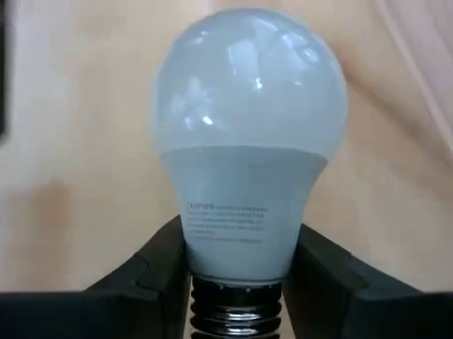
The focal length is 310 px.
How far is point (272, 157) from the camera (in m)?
0.07
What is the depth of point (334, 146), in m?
0.08
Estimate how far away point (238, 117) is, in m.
0.07
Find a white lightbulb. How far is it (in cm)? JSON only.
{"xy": [250, 99], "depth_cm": 7.1}
